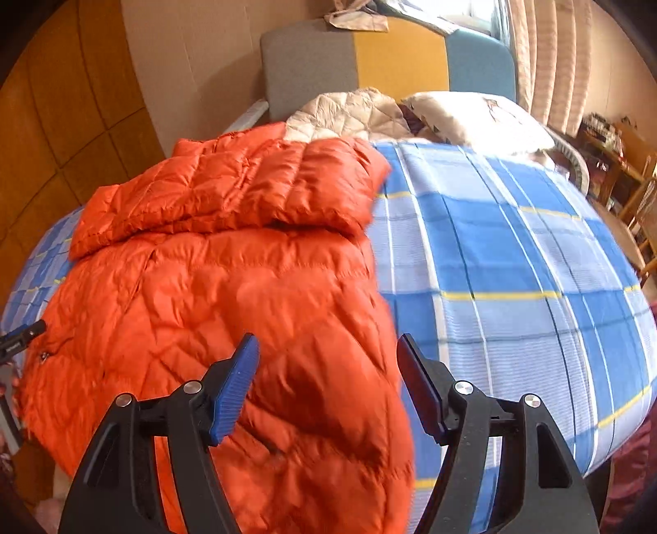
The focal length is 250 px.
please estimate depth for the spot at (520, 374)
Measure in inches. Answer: 6.1
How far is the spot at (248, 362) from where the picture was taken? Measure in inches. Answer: 4.0
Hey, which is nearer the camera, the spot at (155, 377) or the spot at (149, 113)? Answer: spot at (155, 377)
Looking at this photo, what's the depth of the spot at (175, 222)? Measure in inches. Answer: 10.4
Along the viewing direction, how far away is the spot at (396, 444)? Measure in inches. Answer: 4.2
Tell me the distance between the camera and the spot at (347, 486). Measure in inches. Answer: 3.8
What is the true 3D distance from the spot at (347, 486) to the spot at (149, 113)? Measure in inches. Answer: 76.2
